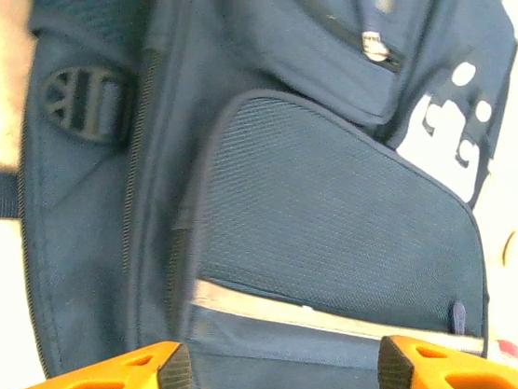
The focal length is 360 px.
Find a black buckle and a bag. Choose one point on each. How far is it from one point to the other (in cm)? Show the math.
Black buckle: pixel (88, 100), depth ~ 15.5 cm
Bag: pixel (257, 212), depth ~ 15.9 cm
Offset in the image plane ~ 8.7 cm
Depth offset = 15.9 - 15.5 = 0.4 cm
Distance = sqrt(offset in the image plane**2 + depth offset**2) = sqrt(8.7**2 + 0.4**2) = 8.7 cm
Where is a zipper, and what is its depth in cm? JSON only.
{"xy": [377, 50], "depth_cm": 20.7}
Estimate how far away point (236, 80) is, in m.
0.169
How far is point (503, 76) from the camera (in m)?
0.297
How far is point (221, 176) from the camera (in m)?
0.147
